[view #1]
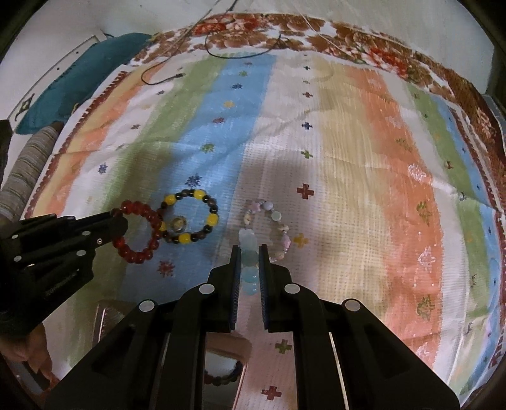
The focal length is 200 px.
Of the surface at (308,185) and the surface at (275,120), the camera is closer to the surface at (308,185).
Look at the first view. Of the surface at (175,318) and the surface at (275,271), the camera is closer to the surface at (175,318).
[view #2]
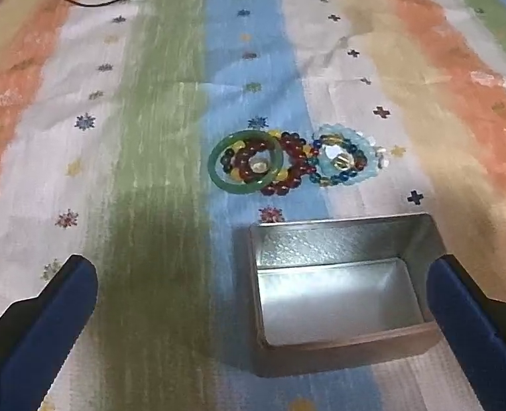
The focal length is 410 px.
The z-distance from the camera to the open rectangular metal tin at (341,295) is twelve inches.
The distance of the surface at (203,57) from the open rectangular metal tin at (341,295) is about thirteen inches.
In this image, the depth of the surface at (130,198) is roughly fourteen inches.
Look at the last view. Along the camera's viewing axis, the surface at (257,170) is fifteen inches out.
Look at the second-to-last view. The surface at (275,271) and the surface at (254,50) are twenty-three inches apart.
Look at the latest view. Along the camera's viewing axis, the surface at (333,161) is sixteen inches out.
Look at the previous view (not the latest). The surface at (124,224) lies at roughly six inches from the camera.
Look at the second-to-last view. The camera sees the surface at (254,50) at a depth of seventeen inches.
